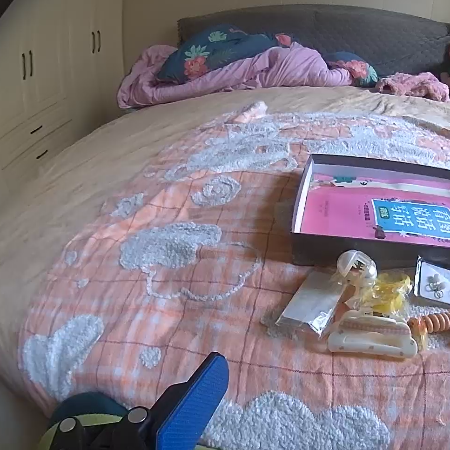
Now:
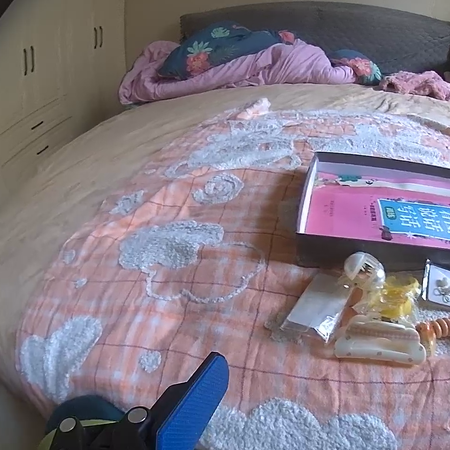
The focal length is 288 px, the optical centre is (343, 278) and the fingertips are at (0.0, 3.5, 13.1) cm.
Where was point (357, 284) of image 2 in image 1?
[349, 281]
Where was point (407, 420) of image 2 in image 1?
[399, 412]
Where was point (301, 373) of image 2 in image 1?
[296, 367]
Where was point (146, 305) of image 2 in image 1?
[146, 304]
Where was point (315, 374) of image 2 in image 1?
[309, 368]
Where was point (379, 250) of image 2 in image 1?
[372, 248]
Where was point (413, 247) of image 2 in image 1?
[406, 245]
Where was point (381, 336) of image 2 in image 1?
[373, 330]
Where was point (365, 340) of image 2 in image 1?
[357, 335]
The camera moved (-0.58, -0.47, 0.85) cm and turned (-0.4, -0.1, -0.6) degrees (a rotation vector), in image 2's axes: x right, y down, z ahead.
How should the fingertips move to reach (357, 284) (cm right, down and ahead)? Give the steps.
Same point in image 1: (349, 281)
Lens distortion: small
Corrected for the turn = (349, 281) rotated by (0.4, 0.1, 0.6) degrees = (349, 279)
Shift in x = 349 - 357 = -8 px, too small to triangulate
Depth by eye ≈ 25.1 cm
Right of the camera = (x - centre x) · depth / focal length = (357 - 343) · 25.1 / 288 = 1.2 cm
Down from the camera = (y - centre y) · depth / focal length = (284 - 278) · 25.1 / 288 = 0.5 cm
From the fingertips = (right, down, depth) - fingertips = (1.2, 0.5, 25.1) - (0.0, 3.5, 13.1) = (1.2, -3.0, 12.0) cm
Would the fingertips close on that exact spot? no
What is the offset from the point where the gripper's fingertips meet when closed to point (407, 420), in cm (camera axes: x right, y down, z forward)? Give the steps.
Same point in image 1: (399, 412)
Lens distortion: too large to triangulate
Depth by eye ≈ 20.1 cm
Right of the camera ≈ 5.0 cm
Down from the camera ≈ 11.1 cm
From the fingertips = (right, down, depth) - fingertips = (5.0, 11.1, 20.1) - (0.0, 3.5, 13.1) = (5.0, 7.6, 7.0) cm
Would the fingertips close on that exact spot? no
